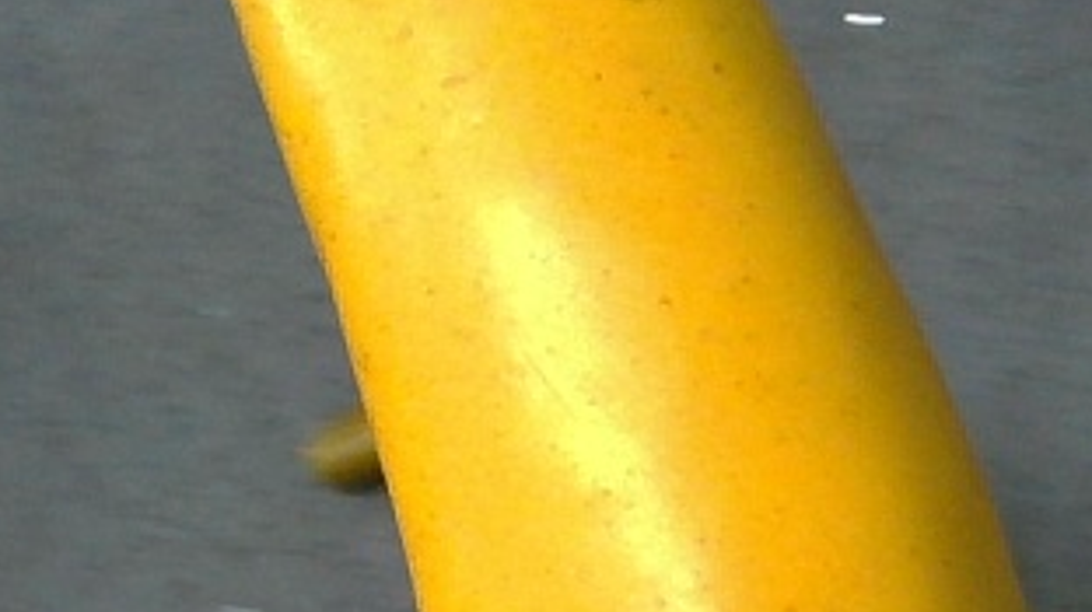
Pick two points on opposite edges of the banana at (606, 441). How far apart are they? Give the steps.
Actual size ~ 3.4 cm
Opposite edges: (389, 488), (937, 371)
Size in pixels = sqrt((937 - 389)**2 + (488 - 371)**2) = 560 px
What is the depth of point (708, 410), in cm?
7.6
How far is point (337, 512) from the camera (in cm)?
32.6
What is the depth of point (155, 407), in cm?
35.7
